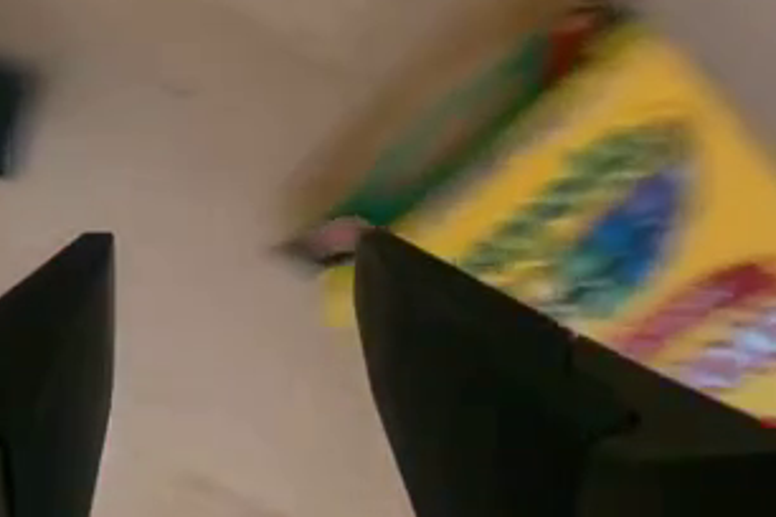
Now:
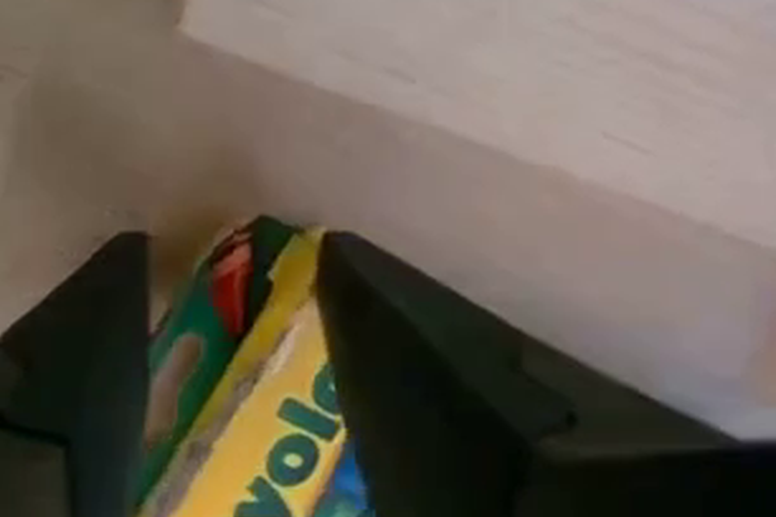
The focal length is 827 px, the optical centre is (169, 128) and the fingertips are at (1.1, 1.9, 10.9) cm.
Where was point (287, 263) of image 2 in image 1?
[611, 44]
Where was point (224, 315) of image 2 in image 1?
[548, 66]
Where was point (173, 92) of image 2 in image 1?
out of view
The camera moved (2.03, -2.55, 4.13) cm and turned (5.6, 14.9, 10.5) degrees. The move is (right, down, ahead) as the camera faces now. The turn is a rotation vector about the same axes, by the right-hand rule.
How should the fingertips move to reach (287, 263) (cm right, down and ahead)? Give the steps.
Match in image 1: (611, 44)
Lens distortion: small
Without the rotation = (611, 44) rotated by (-5.6, -14.9, -10.5) degrees = (349, 76)
Disparity in y = 76 - 263 = -187 px
Pixels from centre = 76 - 128 = -52 px
Depth = (focal length * move down - pixels from centre * move ahead) / disparity = (827 * (-2.55) - (-52) * 4.13) / (-187) = (-2108.85 - (-214.76)) / (-187) = -1894.09 / (-187) = 10.1 cm
Right of the camera = (x - centre x) * depth / focal length = (287 - 169) * 10.1 / 827 = 1.4 cm
Down from the camera = (y - centre y) * depth / focal length = (263 - 128) * 10.1 / 827 = 1.6 cm
Offset = (right, down, depth) - fingertips = (1.4, 1.6, 10.1) - (1.1, 1.9, 10.9) = (0.3, -0.3, -0.8) cm
Is that point where the fingertips would close? yes
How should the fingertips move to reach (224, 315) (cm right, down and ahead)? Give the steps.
Match in image 1: (548, 66)
Lens distortion: small
Without the rotation = (548, 66) rotated by (-5.6, -14.9, -10.5) degrees = (302, 105)
Disparity in y = 105 - 315 = -210 px
Pixels from centre = 105 - 128 = -23 px
Depth = (focal length * move down - pixels from centre * move ahead) / disparity = (827 * (-2.55) - (-23) * 4.13) / (-210) = (-2108.85 - (-94.99)) / (-210) = -2013.86 / (-210) = 9.6 cm
Right of the camera = (x - centre x) * depth / focal length = (224 - 169) * 9.6 / 827 = 0.6 cm
Down from the camera = (y - centre y) * depth / focal length = (315 - 128) * 9.6 / 827 = 2.2 cm
Offset = (right, down, depth) - fingertips = (0.6, 2.2, 9.6) - (1.1, 1.9, 10.9) = (-0.5, 0.3, -1.3) cm
Is that point where the fingertips would close? yes
